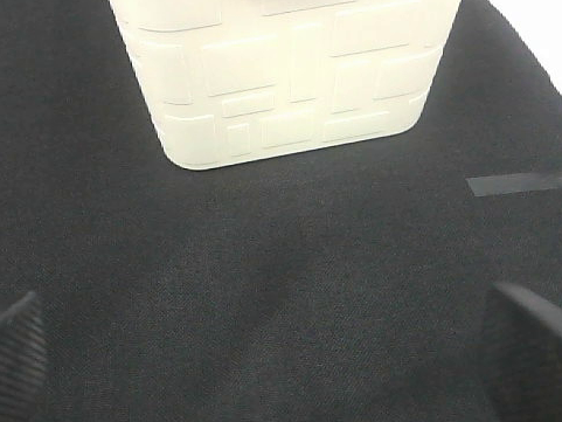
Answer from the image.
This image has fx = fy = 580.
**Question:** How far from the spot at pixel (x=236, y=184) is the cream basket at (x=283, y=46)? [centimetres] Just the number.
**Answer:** 12.9

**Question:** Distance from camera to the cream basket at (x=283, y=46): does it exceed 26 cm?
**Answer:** Yes

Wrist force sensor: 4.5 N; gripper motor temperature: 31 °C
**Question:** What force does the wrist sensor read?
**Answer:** 4.5 N

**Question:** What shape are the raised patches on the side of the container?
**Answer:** Mostly rectangular

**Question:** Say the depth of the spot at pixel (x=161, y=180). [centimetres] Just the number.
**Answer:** 45.9

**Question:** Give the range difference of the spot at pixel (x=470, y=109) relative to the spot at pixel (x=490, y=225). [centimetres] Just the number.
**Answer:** 7.0

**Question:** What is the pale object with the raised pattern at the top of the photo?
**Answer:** A basket or bin

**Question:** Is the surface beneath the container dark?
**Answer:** Yes, the surface beneath it is dark.

